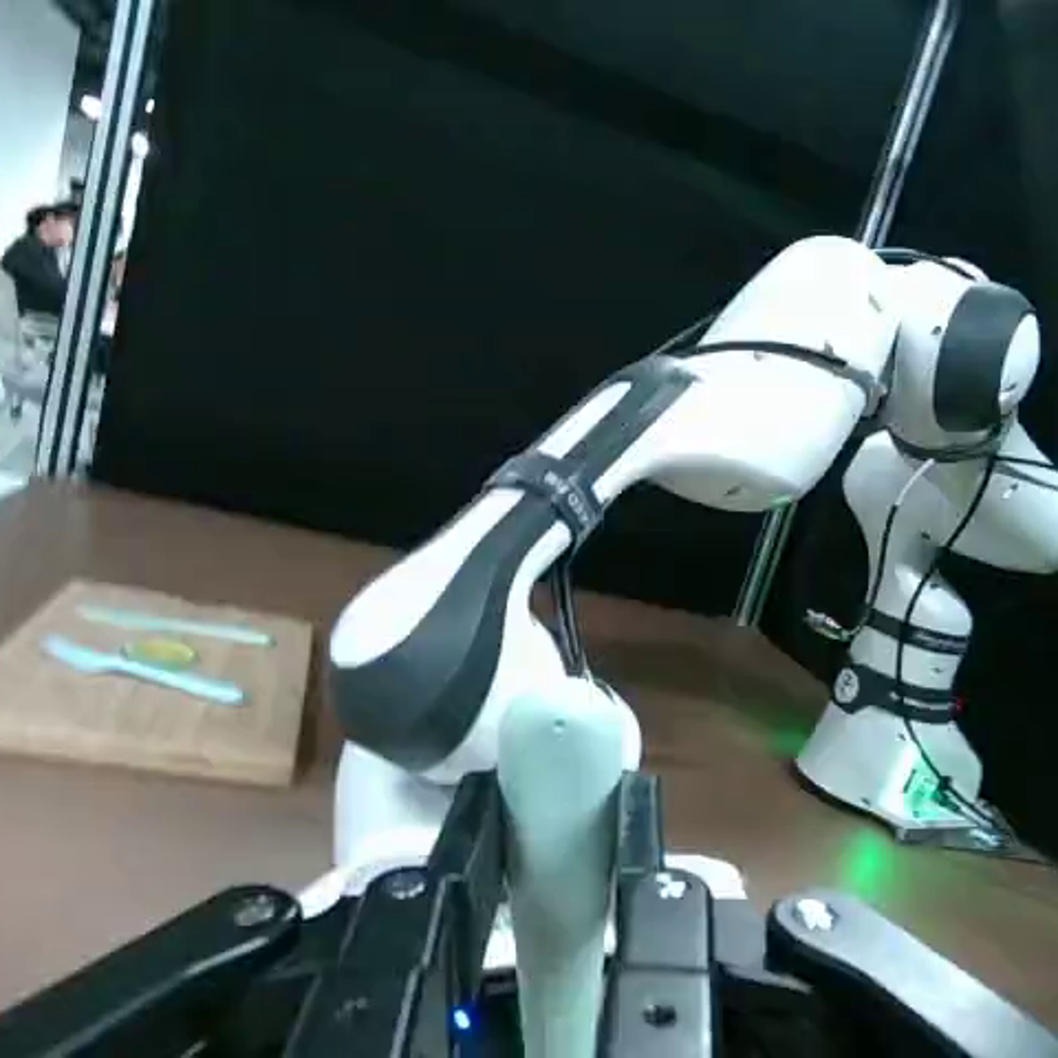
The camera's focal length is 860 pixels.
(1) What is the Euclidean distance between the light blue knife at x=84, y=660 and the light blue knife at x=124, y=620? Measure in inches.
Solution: 3.8 inches
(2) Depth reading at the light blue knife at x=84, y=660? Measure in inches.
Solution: 27.4 inches
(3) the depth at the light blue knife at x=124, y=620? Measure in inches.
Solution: 31.1 inches
